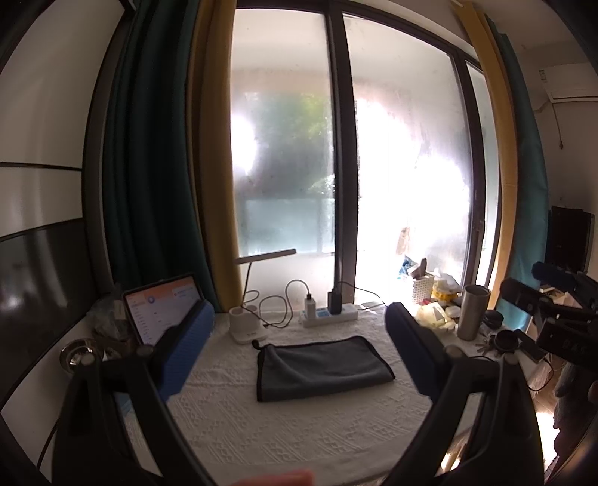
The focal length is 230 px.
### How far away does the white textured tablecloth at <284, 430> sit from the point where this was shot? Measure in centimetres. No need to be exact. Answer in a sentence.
The white textured tablecloth at <284, 430> sits about 30 cm away.

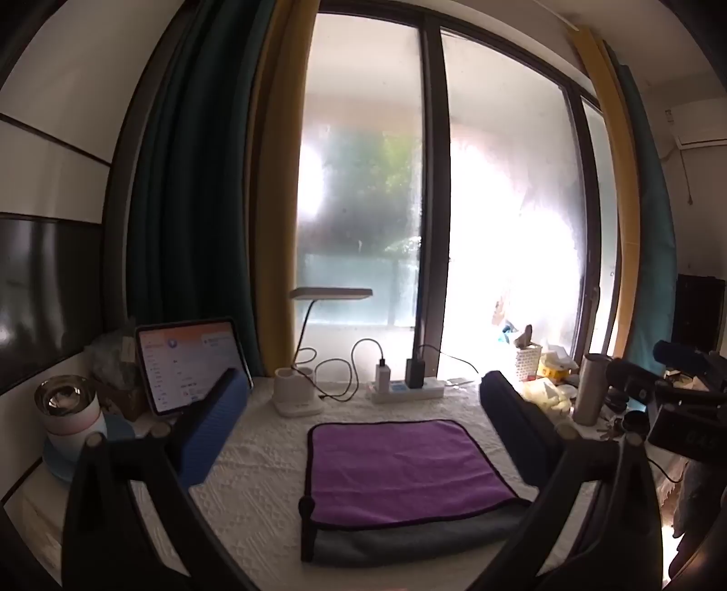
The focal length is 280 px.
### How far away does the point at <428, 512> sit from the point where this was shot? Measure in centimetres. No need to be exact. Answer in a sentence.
The point at <428, 512> sits about 27 cm away.

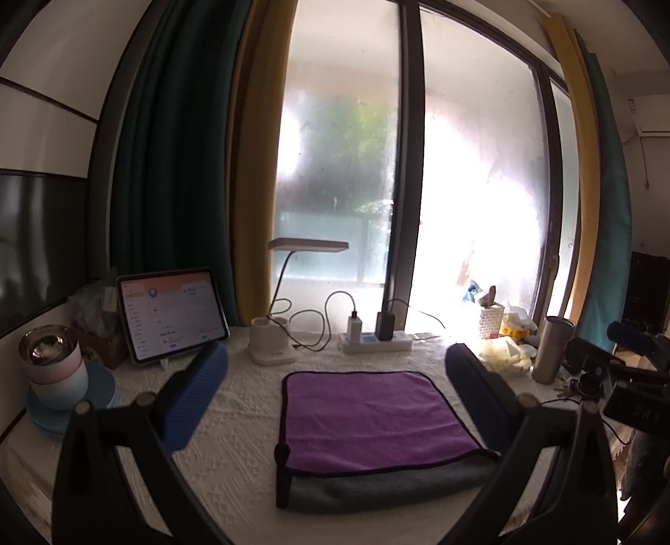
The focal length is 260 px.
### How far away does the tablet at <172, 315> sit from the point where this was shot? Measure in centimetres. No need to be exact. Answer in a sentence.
The tablet at <172, 315> sits about 46 cm away.

